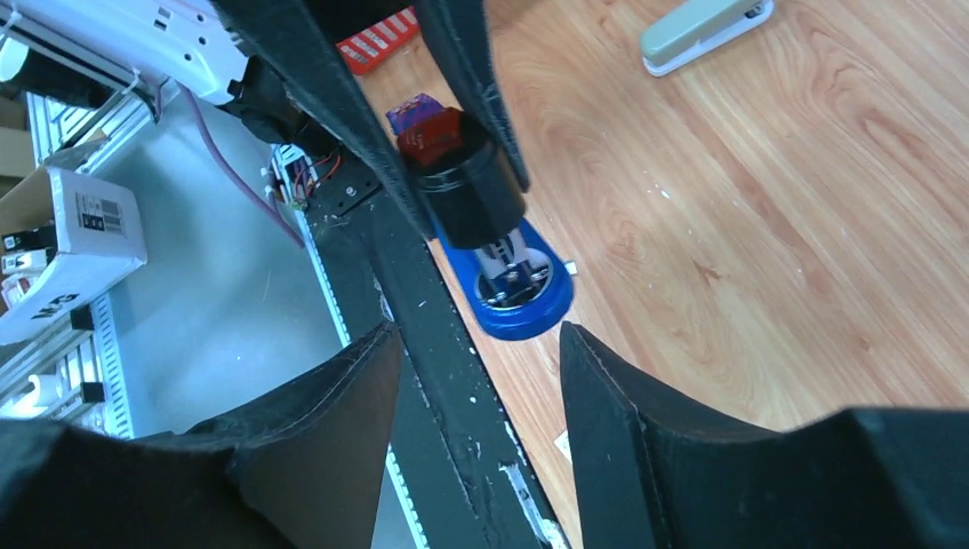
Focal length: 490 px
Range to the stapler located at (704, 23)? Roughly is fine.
The camera sees the stapler located at (704, 23) at a depth of 382 millimeters.
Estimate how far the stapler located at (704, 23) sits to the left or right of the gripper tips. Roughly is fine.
With respect to the gripper tips, the lateral displacement of the stapler located at (704, 23) is 182 millimeters right.
